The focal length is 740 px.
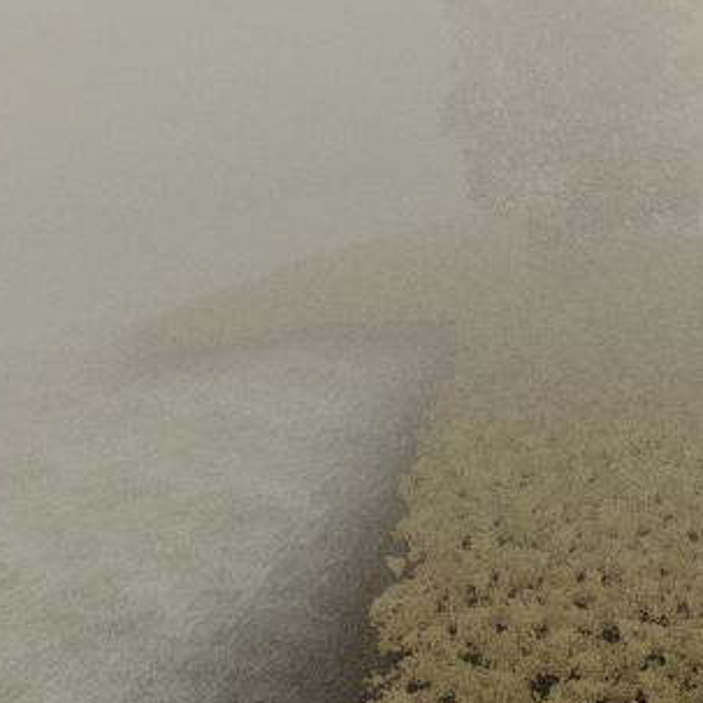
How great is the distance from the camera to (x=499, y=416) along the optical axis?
2374 centimetres

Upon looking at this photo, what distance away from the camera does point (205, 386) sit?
3349cm

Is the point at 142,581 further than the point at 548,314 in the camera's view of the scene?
No

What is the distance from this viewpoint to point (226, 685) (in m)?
15.2

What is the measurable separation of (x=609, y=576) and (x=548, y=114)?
2953 centimetres

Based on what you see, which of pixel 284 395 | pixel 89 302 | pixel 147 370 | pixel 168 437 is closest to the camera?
pixel 168 437

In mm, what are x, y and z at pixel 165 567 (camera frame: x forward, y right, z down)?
(20168, -4802, 5823)

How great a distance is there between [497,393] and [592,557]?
1085 cm

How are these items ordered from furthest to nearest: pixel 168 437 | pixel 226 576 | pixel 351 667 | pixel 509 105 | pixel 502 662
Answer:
pixel 509 105 > pixel 168 437 > pixel 226 576 > pixel 351 667 > pixel 502 662

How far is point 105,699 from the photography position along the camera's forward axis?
51.4 ft

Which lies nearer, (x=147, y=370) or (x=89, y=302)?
(x=147, y=370)

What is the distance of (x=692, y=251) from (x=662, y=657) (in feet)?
107

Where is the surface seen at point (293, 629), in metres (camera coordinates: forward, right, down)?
(16.45, -1.23, 6.28)

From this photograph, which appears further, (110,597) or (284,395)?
(284,395)

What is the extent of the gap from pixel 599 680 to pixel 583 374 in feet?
50.6

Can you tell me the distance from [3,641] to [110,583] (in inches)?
104
